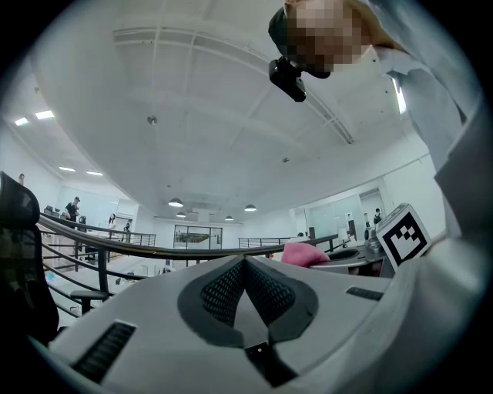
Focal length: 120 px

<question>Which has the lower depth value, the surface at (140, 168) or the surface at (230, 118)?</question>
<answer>the surface at (230, 118)</answer>
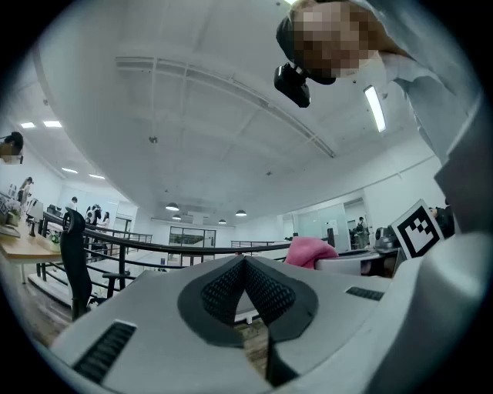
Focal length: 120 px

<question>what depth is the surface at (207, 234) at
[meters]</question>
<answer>6.78 m</answer>
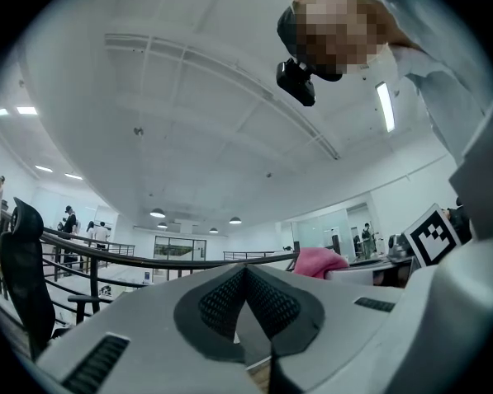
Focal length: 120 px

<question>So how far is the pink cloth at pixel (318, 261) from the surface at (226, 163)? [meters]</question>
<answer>3.64 m</answer>
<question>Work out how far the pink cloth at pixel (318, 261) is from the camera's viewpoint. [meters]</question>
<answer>0.17 m</answer>
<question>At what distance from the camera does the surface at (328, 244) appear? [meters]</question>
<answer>4.44 m</answer>
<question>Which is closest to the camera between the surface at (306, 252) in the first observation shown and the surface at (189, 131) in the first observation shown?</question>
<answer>the surface at (306, 252) in the first observation shown</answer>
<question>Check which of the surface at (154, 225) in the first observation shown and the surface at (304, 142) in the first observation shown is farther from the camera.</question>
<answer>the surface at (154, 225) in the first observation shown</answer>
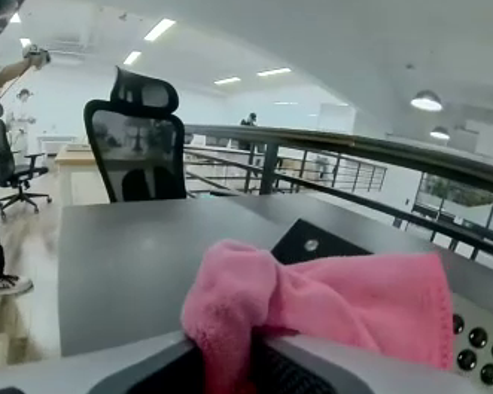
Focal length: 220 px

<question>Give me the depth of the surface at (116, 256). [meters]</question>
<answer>0.27 m</answer>
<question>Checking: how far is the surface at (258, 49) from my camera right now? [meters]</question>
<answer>2.72 m</answer>
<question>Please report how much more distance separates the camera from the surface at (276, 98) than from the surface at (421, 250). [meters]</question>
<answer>5.66 m</answer>
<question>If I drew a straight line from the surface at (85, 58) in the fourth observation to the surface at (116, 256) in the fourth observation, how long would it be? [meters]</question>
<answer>7.67 m</answer>
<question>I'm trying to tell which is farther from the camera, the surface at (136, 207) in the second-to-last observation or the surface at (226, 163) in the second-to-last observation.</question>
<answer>the surface at (136, 207) in the second-to-last observation</answer>
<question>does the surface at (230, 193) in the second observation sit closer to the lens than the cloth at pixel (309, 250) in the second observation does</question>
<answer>no</answer>
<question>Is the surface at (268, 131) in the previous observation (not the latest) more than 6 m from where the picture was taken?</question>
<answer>no</answer>
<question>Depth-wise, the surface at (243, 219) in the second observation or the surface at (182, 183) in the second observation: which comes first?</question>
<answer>the surface at (182, 183) in the second observation</answer>
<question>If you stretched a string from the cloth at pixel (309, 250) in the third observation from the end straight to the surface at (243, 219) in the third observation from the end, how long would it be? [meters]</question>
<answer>6.71 m</answer>
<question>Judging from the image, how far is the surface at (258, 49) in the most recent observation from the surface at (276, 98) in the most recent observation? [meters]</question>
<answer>3.58 m</answer>
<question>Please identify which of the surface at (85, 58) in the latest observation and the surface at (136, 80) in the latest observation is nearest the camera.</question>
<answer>the surface at (136, 80) in the latest observation</answer>
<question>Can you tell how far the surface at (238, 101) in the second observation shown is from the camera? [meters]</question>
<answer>1.89 m</answer>
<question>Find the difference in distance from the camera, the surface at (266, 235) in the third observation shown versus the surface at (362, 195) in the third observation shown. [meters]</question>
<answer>2.63 m</answer>
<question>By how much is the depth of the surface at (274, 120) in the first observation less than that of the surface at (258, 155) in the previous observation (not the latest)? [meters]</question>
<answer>0.97 m</answer>
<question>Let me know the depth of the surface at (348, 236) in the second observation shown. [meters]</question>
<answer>3.74 m</answer>
